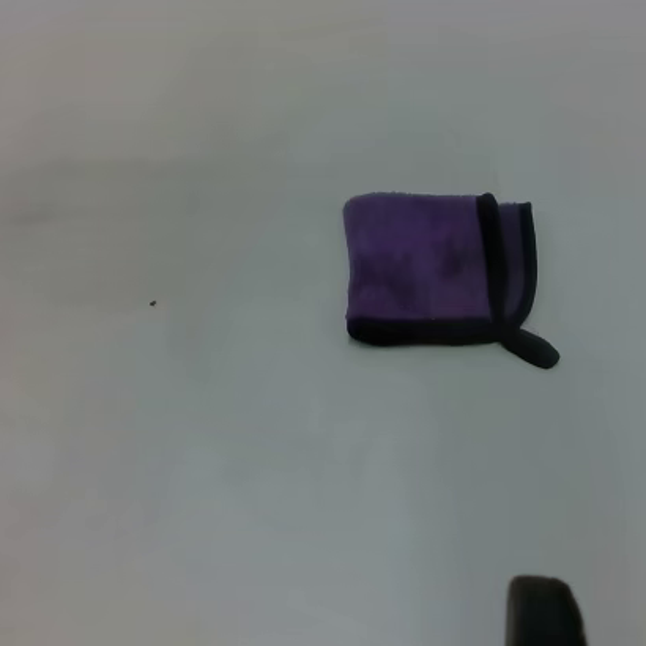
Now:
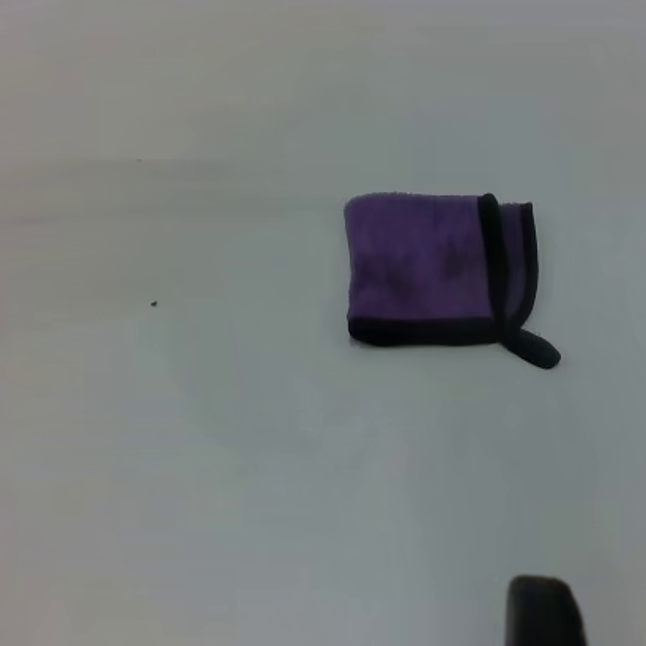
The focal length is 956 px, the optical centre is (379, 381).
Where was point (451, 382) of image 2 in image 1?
[450, 382]
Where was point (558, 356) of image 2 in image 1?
[557, 356]
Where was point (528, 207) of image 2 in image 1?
[527, 206]
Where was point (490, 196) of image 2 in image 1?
[489, 195]
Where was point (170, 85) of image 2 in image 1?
[169, 86]
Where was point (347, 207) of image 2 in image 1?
[345, 206]
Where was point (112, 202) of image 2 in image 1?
[111, 202]
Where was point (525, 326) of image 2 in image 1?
[524, 326]
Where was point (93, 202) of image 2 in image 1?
[92, 202]
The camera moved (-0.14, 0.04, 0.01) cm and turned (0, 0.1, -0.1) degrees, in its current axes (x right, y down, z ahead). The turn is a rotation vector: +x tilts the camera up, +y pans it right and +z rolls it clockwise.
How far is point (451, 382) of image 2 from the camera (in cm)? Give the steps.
Match in image 1: (450, 382)
Lens distortion: small
Corrected for the turn = (450, 382) rotated by (0, -0.1, 0.1) degrees = (448, 382)
Shift in x = 448 - 451 = -3 px, too small to triangulate
Estimated depth ≈ 56.1 cm
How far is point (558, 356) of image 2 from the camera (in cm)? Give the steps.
Match in image 1: (557, 356)
Lens distortion: small
Corrected for the turn = (557, 356) rotated by (0, -0.1, 0.1) degrees = (555, 356)
Shift in x = 555 - 558 = -3 px, too small to triangulate
Estimated depth ≈ 56.9 cm
